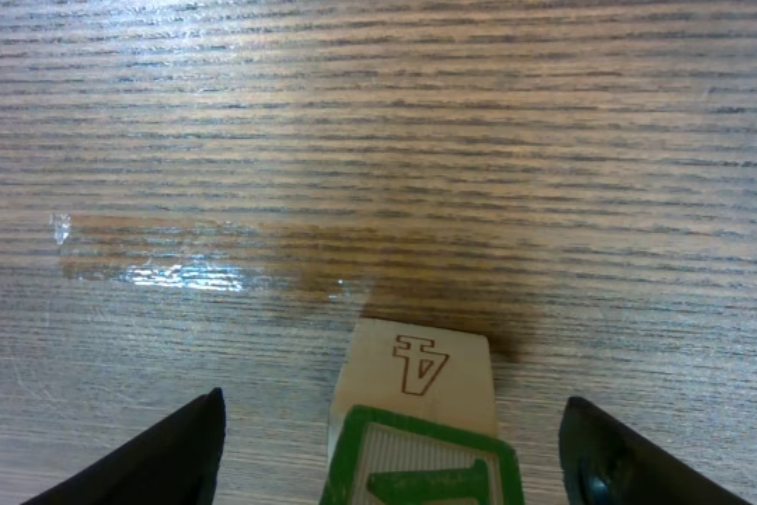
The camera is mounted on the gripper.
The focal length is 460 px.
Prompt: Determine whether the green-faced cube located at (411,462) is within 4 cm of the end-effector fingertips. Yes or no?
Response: yes

